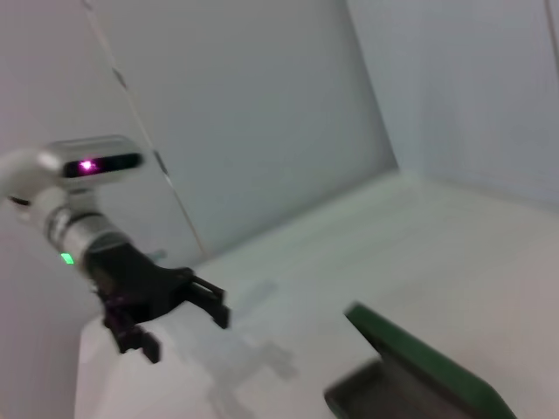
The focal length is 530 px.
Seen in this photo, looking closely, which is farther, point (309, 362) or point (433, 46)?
point (433, 46)

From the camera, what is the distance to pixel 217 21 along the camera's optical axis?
2.597ft

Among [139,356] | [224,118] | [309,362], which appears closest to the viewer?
[309,362]

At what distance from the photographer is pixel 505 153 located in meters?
0.683

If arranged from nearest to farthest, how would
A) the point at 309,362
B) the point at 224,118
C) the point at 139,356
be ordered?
the point at 309,362, the point at 139,356, the point at 224,118

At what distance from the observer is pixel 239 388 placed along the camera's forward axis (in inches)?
21.64

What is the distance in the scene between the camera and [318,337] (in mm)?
579

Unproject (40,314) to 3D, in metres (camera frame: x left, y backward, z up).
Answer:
(0.371, -0.809, -0.157)

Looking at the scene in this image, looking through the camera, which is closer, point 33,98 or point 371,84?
point 33,98

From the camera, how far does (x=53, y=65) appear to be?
726 mm

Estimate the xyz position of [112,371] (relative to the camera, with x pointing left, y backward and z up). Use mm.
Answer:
(216, -666, -201)

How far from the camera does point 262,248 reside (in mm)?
849

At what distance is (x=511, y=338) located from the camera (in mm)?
476

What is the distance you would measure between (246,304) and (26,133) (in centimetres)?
38.4

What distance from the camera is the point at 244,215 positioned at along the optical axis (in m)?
0.899

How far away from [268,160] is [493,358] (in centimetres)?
52.1

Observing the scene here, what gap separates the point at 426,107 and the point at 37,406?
2.502 feet

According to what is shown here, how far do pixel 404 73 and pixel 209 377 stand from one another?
0.529 m

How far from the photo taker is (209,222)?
2.879 feet

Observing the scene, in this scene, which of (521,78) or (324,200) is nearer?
(521,78)

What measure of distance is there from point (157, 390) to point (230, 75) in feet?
1.552

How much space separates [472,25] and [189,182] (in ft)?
1.526

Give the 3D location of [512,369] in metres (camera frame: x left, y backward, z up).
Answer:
(-0.188, -0.443, -0.132)
